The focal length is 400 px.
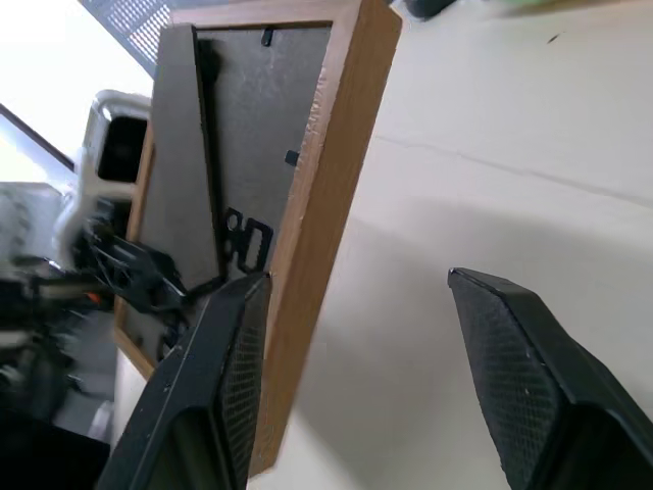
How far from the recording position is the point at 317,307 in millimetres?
139

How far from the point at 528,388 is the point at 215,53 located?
0.17m

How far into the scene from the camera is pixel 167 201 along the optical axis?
0.592ft

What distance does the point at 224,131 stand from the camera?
160 millimetres

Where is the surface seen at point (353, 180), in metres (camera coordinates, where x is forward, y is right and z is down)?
(0.137, 0.010, -0.022)

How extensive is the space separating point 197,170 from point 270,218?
0.05 meters

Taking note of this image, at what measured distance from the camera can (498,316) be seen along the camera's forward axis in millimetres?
76

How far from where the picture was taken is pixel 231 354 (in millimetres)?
66

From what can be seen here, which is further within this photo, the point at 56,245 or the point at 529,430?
the point at 56,245

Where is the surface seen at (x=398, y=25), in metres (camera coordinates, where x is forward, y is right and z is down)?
(0.123, 0.023, -0.068)

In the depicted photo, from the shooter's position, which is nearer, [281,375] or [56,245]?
[281,375]

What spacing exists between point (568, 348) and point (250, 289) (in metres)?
0.06

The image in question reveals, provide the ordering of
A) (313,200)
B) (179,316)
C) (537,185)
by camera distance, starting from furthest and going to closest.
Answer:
(537,185)
(179,316)
(313,200)

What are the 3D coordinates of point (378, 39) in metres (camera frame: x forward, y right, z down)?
(0.121, 0.016, -0.062)

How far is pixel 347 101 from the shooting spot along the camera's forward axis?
117mm

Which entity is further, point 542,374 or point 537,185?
point 537,185

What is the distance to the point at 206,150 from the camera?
0.16m

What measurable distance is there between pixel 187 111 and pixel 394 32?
8.9 centimetres

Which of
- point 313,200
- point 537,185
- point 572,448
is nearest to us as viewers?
point 572,448

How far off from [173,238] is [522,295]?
0.476 ft

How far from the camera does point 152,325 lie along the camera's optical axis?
198mm

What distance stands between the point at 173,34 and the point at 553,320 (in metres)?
0.18

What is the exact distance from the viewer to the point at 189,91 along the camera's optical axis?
0.543 feet
